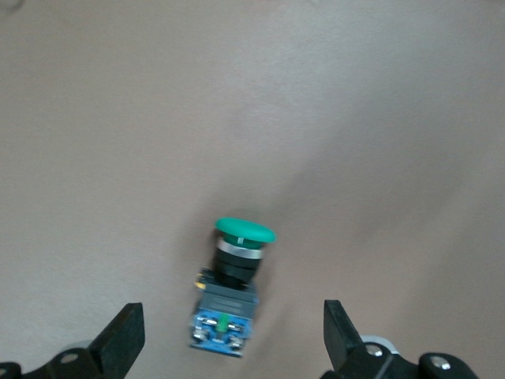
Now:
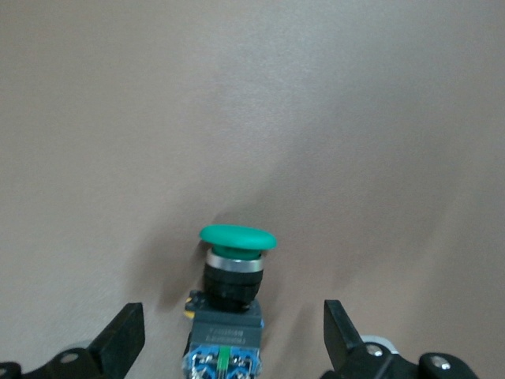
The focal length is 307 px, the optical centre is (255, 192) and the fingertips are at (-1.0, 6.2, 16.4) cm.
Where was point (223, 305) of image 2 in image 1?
[227, 282]
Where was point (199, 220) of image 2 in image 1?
[215, 212]
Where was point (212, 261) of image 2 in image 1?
[222, 246]
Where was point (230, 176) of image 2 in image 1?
[244, 179]
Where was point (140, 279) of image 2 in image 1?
[163, 254]
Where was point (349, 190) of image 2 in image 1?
[352, 195]
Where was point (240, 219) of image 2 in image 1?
[248, 215]
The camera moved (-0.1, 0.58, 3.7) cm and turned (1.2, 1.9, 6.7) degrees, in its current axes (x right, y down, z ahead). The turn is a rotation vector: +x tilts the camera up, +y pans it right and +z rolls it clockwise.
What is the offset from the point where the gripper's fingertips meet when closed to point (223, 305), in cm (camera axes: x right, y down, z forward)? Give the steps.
Same point in image 1: (227, 282)
Lens distortion: small, but there's too little parallax to triangulate reliably
Estimated depth ≈ 14.3 cm
Right of the camera = (x − centre x) × depth / focal length = (223 − 255) × 14.3 / 307 = -1.5 cm
Down from the camera = (y − centre y) × depth / focal length = (305 − 192) × 14.3 / 307 = 5.3 cm
From the fingertips = (right, down, depth) − fingertips = (-1.5, 5.3, 14.3) − (-1.0, 6.2, 16.4) = (-0.5, -0.9, -2.1) cm
Between the fingers? maybe
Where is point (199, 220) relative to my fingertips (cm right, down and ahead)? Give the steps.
Same point in image 1: (215, 212)
Lens distortion: small
With the camera's turn undone = (215, 212) rotated by (-1.2, -1.9, -6.7) degrees = (208, 224)
Parallax in x = 208 − 199 = 9 px, too small to triangulate
Estimated depth ≈ 16.9 cm
Right of the camera = (x − centre x) × depth / focal length = (199 − 255) × 16.9 / 307 = -3.1 cm
Down from the camera = (y − centre y) × depth / focal length = (220 − 192) × 16.9 / 307 = 1.5 cm
From the fingertips = (right, down, depth) − fingertips = (-3.1, 1.5, 16.9) − (-1.0, 6.2, 16.4) = (-2.1, -4.7, 0.5) cm
Between the fingers? no
